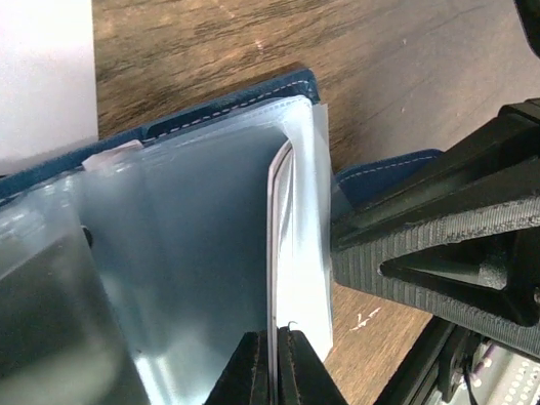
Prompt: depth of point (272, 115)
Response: 10.8 centimeters

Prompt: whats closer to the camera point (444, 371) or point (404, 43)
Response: Point (404, 43)

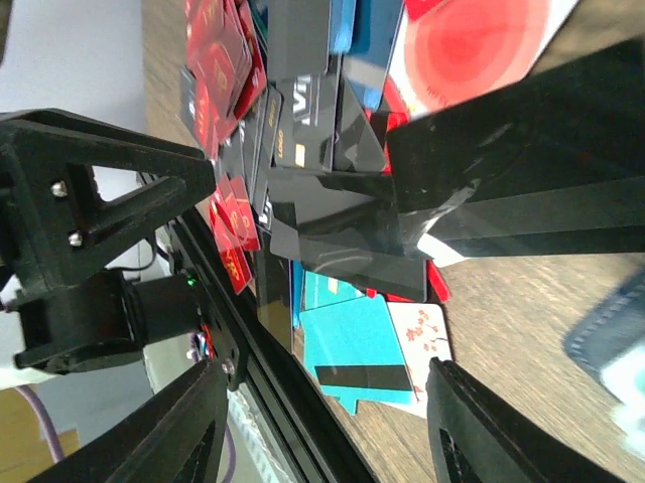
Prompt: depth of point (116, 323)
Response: 33.3 centimeters

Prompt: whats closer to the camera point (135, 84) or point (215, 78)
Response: Point (215, 78)

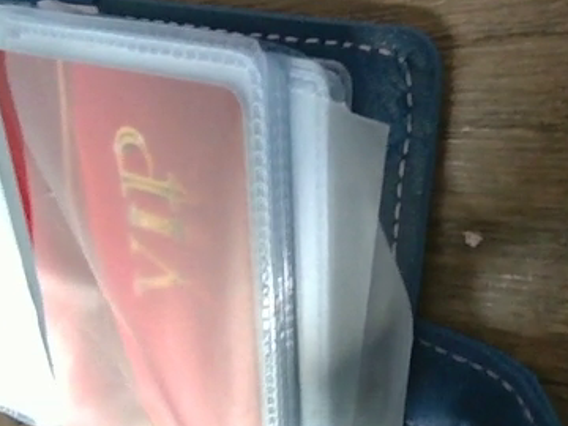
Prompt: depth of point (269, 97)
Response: 7.7 centimeters

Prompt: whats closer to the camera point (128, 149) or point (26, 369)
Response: Point (128, 149)

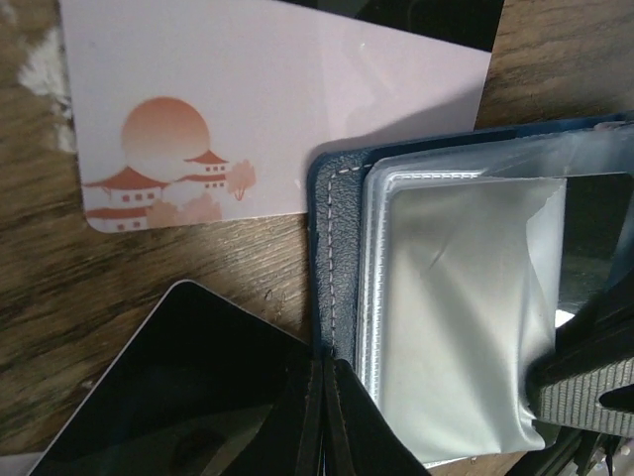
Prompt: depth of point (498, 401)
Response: 10.2 centimeters

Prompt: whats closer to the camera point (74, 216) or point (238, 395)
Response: Point (74, 216)

